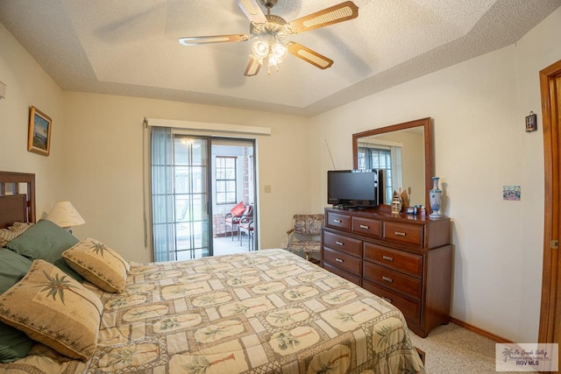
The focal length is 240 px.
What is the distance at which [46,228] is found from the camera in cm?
165

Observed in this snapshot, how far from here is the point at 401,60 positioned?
90.4 inches

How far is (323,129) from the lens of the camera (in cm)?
405

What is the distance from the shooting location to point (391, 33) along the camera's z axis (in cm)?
211

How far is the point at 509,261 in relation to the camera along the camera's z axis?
6.65 ft

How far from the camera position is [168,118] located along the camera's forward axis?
3.26m

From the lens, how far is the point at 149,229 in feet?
10.5

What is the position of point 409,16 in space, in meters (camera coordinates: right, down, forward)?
(1.04, -1.38, 1.94)

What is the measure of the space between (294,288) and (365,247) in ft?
4.35

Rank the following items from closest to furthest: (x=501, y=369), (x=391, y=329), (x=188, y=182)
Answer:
1. (x=391, y=329)
2. (x=501, y=369)
3. (x=188, y=182)

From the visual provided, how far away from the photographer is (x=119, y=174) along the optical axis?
10.1ft

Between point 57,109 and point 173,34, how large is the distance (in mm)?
1669

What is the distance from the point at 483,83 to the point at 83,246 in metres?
3.43

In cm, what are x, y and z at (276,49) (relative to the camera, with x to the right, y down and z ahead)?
(-3, -97, 169)

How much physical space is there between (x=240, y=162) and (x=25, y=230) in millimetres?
4487

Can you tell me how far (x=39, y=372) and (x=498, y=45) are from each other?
11.5 ft

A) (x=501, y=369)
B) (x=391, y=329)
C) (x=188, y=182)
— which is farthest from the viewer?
(x=188, y=182)

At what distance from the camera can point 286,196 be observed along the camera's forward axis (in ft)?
13.5

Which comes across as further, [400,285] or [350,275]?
[350,275]

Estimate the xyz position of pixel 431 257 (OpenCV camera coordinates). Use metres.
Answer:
(1.35, 0.63, 2.15)

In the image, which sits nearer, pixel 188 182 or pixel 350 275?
pixel 350 275

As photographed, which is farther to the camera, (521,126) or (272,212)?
(272,212)

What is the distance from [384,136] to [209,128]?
2367 mm
